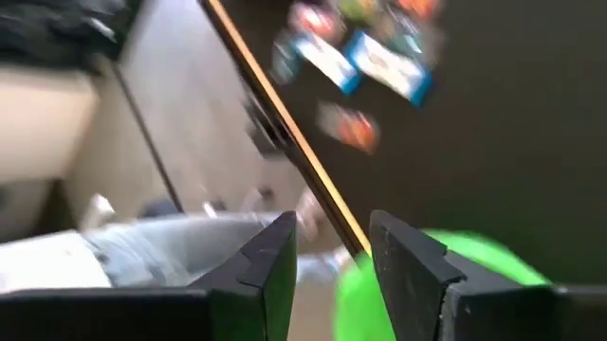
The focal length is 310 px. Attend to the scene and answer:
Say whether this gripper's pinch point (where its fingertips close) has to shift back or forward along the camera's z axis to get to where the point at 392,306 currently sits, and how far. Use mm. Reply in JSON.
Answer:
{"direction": "back", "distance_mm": 24}

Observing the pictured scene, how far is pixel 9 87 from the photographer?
7.248ft

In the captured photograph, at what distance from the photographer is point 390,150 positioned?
13.65 inches

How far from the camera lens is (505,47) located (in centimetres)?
27.8

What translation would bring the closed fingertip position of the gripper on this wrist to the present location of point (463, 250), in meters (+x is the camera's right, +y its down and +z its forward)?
(0.088, 0.032, 0.086)

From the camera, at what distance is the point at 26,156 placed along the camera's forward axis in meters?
2.674

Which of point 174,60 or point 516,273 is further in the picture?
point 174,60

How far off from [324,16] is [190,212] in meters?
1.851

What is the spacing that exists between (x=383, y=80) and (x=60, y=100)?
10.041 feet

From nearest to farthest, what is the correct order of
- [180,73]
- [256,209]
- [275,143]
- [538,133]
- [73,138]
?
[538,133], [275,143], [256,209], [180,73], [73,138]

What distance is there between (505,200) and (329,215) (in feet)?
0.650

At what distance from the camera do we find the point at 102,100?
2.590 meters

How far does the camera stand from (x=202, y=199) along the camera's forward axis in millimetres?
1902

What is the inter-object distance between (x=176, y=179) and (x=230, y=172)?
551 mm

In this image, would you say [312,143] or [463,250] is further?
[312,143]

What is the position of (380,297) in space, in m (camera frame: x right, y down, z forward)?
(0.066, 0.116, 0.280)

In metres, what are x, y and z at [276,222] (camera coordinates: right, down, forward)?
(-0.010, 0.015, 0.092)

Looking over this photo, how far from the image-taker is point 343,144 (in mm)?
381

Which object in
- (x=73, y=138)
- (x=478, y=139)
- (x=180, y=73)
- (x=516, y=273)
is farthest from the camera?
(x=73, y=138)

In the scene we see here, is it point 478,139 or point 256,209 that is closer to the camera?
point 478,139

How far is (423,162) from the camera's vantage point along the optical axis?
32.7 centimetres

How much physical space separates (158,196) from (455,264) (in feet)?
7.894

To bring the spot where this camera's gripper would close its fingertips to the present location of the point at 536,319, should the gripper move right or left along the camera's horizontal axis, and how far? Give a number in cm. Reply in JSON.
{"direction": "right", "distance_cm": 1.8}

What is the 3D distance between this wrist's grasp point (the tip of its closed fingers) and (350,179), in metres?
0.273

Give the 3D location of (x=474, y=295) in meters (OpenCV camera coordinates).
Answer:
(0.028, 0.021, 0.052)

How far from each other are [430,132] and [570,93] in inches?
4.56

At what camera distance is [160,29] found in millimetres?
2032
